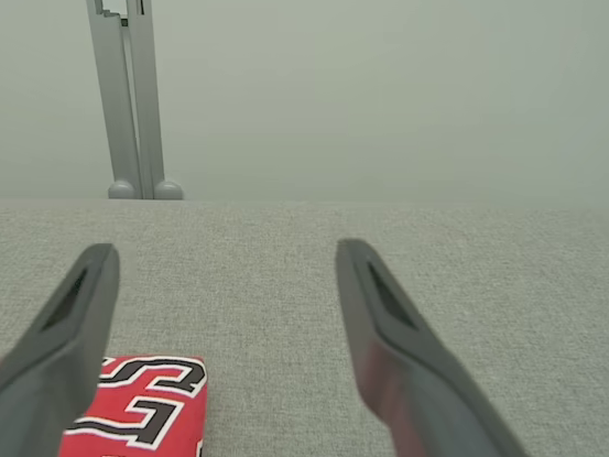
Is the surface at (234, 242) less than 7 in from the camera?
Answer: nope
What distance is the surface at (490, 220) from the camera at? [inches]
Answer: 18.2 in
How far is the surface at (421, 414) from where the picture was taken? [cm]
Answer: 7.5 cm
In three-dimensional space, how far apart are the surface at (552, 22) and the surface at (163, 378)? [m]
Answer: 0.630 m
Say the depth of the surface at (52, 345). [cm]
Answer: 7.7 cm
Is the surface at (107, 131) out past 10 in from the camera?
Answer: yep
